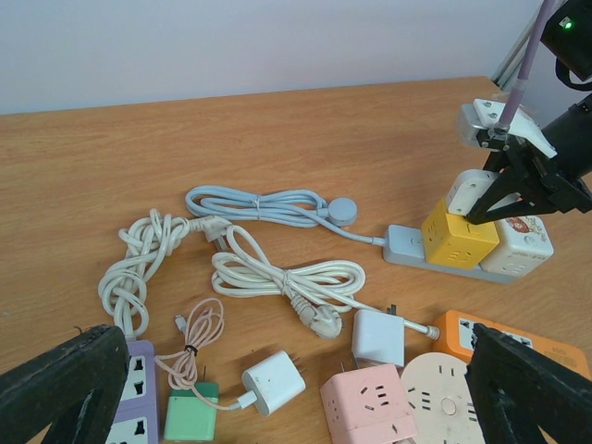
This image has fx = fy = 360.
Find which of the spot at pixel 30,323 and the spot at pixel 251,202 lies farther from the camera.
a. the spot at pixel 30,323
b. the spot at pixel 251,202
b.
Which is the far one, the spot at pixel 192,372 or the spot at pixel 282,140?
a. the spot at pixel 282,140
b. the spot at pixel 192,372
a.
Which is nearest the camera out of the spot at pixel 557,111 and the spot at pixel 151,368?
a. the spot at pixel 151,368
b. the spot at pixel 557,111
a.
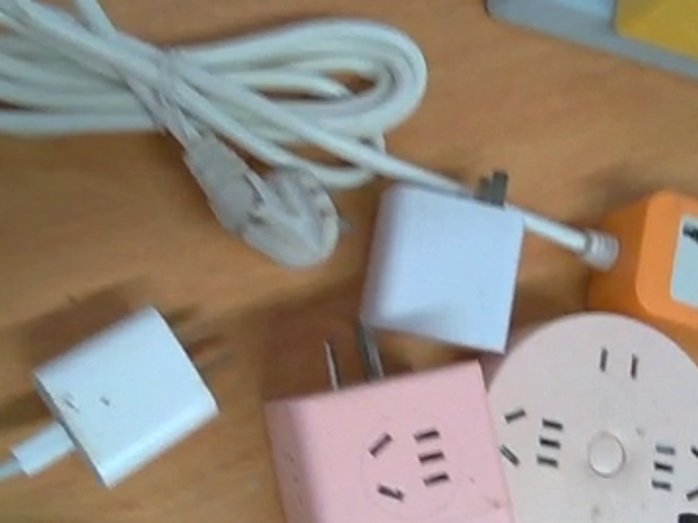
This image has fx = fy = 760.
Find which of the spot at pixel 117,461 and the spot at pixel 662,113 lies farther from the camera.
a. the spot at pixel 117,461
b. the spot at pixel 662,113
b.
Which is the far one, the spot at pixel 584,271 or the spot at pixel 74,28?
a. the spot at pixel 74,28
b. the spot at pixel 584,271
b.
